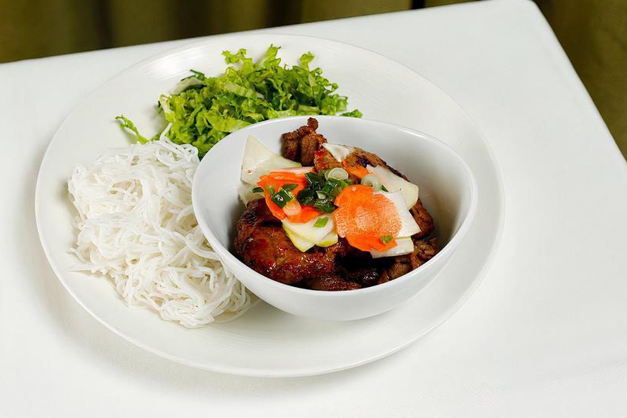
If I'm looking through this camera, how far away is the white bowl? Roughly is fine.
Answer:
70 cm from the camera.
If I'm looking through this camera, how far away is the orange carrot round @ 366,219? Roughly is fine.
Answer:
64 cm from the camera.
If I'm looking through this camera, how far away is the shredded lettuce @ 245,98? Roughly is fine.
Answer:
78 cm from the camera.
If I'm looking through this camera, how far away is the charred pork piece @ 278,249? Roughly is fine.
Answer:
64 cm from the camera.
